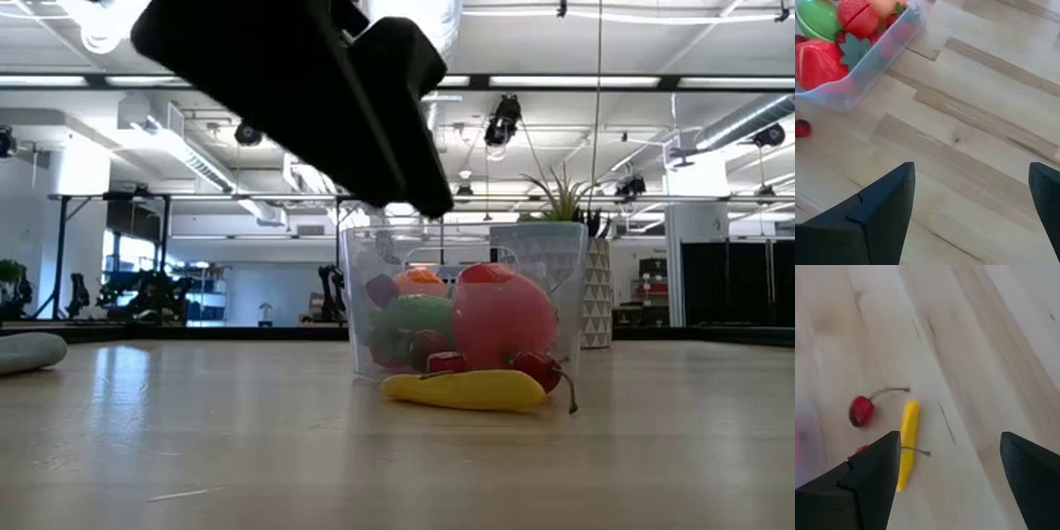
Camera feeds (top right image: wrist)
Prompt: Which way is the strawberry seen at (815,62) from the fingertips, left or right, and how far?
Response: 15.9 centimetres to the left

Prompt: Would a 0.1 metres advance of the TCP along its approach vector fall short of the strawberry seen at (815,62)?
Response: Yep

